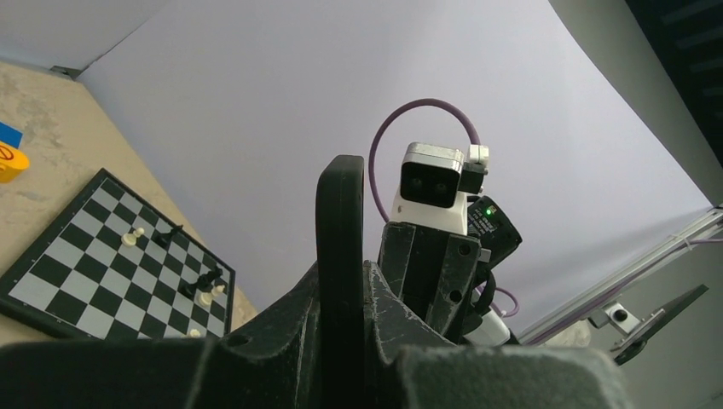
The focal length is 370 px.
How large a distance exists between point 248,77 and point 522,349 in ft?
2.755

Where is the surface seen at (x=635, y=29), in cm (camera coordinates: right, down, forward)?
(151.0, -100.3, 203.6)

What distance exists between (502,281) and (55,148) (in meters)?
0.866

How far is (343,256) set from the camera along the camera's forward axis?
9.6cm

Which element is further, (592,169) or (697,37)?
(697,37)

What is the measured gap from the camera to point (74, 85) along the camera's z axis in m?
0.726

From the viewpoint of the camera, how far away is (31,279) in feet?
1.322

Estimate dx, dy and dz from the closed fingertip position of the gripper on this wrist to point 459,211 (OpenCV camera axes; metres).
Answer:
(0.076, -0.021, 0.122)

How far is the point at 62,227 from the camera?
1.566 feet

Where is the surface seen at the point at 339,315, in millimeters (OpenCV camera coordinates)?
(-7, 28, 96)

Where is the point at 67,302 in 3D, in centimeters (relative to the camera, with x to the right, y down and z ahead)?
(-34.9, 11.1, 42.2)

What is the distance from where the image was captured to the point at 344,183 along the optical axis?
0.097m

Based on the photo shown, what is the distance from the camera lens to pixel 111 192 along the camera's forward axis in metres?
0.598

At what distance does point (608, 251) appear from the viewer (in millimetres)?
784

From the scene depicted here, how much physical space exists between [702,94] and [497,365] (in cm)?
281.7

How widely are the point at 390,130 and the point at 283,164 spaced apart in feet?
0.790

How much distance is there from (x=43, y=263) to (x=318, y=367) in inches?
19.53

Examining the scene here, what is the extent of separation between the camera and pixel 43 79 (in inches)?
25.98

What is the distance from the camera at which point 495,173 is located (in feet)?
2.557

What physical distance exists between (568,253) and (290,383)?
0.855m

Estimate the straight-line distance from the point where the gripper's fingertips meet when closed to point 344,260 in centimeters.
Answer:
5.3

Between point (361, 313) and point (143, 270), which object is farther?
point (143, 270)

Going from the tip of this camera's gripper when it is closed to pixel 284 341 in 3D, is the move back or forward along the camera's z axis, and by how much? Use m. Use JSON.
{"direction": "back", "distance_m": 0.077}

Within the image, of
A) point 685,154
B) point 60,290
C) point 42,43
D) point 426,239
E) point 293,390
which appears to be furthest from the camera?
point 685,154

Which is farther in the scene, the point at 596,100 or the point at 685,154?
the point at 685,154

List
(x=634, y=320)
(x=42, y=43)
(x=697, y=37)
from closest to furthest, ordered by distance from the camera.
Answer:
(x=42, y=43) < (x=634, y=320) < (x=697, y=37)

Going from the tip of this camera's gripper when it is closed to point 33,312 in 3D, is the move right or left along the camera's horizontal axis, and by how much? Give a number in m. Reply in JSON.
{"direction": "left", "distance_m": 0.346}
